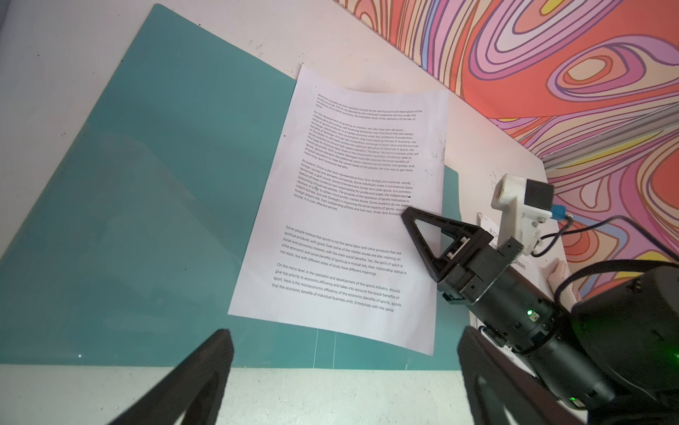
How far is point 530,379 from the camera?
0.068 meters

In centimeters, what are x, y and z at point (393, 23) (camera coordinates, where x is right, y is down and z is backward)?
(10.3, -34.1, -46.8)

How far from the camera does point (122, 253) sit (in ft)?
0.606

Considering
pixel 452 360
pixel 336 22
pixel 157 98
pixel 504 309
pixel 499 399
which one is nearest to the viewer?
pixel 499 399

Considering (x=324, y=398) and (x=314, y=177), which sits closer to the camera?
(x=324, y=398)

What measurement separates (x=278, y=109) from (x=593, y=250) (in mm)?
855

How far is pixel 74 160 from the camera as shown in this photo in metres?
0.184

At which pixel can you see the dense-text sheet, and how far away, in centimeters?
(349, 205), 30.3 centimeters

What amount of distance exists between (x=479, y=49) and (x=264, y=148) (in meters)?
0.507

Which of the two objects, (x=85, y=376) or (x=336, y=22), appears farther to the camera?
(x=336, y=22)

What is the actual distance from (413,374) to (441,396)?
0.179ft

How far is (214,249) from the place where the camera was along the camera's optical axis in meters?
0.217

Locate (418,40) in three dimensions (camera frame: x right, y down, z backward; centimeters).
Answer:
(15.9, -32.5, -49.2)

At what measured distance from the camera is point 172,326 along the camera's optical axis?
0.188 meters

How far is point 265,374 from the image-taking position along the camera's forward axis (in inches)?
8.32

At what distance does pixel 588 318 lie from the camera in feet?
0.558

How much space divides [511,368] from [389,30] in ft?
1.838

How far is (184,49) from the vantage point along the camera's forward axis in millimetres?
252
